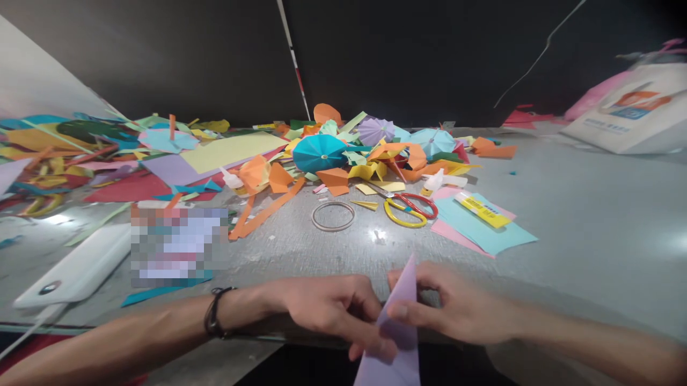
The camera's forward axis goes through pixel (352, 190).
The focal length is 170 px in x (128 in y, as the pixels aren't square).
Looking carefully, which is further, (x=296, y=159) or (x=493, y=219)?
(x=296, y=159)

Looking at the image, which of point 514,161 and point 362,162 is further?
point 514,161

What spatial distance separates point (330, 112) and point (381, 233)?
0.612 meters

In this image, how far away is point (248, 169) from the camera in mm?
363

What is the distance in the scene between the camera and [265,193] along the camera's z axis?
41.0 cm

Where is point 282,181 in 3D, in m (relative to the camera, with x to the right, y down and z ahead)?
(-0.160, -0.027, 0.399)

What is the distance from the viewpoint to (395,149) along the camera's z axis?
0.380m

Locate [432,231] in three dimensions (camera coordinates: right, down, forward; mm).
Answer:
(150, 100, 322)

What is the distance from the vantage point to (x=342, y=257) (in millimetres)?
282

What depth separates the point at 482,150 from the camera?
544mm

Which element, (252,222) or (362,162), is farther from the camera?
(362,162)

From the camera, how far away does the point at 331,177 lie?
0.412 meters

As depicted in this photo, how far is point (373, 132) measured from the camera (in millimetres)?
502

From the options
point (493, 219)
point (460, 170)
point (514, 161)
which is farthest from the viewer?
point (514, 161)

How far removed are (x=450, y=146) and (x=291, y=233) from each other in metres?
0.521

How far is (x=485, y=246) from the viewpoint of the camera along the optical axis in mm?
296

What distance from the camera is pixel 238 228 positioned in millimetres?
331

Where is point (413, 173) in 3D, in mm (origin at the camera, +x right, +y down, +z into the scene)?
(151, -56, 426)

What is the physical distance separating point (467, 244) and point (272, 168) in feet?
1.403

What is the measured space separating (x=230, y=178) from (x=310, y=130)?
306mm

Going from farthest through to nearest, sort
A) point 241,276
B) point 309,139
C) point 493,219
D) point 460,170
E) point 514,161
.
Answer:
point 514,161
point 460,170
point 309,139
point 493,219
point 241,276

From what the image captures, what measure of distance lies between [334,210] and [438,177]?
225 mm

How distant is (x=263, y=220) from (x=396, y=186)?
0.306 m
